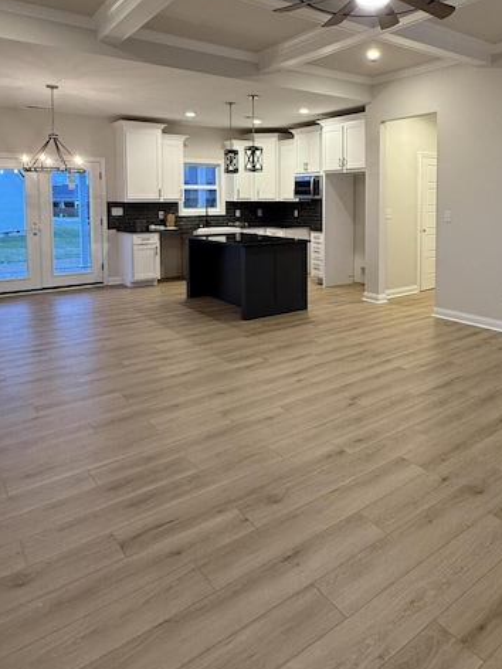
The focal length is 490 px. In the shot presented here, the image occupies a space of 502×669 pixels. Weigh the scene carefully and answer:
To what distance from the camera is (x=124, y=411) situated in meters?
3.64

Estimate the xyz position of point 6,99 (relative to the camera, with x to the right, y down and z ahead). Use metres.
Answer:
(-3.28, -3.21, 6.51)

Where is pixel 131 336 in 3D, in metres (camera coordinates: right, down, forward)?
(-1.21, -0.06, 5.40)

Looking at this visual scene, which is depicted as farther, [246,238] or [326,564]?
[246,238]

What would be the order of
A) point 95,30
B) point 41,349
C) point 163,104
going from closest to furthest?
1. point 95,30
2. point 41,349
3. point 163,104

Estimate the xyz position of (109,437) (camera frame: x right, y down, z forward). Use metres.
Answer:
(-0.83, 0.56, 3.31)

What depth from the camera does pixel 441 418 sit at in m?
3.22

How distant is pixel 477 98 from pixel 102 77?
4036 millimetres

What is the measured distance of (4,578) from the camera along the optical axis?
2.28 m

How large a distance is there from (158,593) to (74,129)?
7299 mm

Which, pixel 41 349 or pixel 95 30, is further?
pixel 41 349

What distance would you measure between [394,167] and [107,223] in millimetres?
4771

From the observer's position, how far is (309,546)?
226 cm

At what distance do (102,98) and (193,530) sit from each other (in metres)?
5.66

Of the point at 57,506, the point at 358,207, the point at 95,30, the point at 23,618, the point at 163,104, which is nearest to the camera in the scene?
the point at 23,618

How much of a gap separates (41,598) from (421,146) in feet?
21.0

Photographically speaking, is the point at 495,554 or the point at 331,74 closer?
the point at 495,554

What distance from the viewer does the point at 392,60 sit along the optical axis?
4795 millimetres

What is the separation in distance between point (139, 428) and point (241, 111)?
17.6 feet

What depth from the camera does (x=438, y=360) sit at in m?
4.25

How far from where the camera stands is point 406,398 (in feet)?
11.6

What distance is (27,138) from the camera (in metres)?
7.31

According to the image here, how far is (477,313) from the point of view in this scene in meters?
5.21
